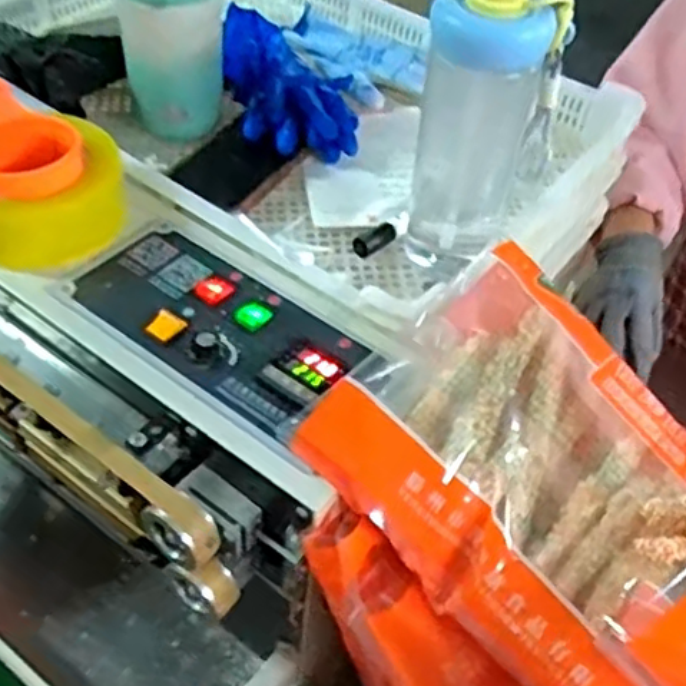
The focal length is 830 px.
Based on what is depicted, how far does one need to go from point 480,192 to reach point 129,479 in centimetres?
32.6

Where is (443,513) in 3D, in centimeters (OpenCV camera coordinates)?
(5.7, 9.6, 46.6)

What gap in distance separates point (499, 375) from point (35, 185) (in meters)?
0.343

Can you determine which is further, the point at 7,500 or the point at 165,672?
the point at 7,500

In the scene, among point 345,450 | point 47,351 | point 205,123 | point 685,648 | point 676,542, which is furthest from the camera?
point 205,123

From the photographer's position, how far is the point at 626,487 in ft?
1.540

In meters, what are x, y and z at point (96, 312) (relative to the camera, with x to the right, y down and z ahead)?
(-0.163, -0.020, 0.549)

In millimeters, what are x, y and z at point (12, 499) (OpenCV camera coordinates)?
(-332, 157, 835)

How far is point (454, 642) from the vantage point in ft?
1.559

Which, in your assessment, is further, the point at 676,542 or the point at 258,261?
the point at 258,261

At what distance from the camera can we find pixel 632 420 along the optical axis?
492 mm

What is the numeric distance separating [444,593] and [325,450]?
0.107 meters

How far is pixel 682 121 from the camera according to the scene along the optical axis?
2.820 ft

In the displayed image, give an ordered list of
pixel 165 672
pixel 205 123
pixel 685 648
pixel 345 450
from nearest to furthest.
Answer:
pixel 685 648 → pixel 345 450 → pixel 165 672 → pixel 205 123

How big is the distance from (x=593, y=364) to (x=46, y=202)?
388mm

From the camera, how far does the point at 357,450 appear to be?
48.8 centimetres

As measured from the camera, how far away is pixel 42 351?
0.594 meters

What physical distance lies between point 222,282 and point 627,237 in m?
0.454

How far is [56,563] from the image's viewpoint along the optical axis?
27.70 inches

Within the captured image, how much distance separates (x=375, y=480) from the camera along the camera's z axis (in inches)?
19.04

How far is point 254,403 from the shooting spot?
512 millimetres

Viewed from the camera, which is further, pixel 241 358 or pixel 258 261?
pixel 258 261

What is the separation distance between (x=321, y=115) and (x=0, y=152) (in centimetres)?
26.8
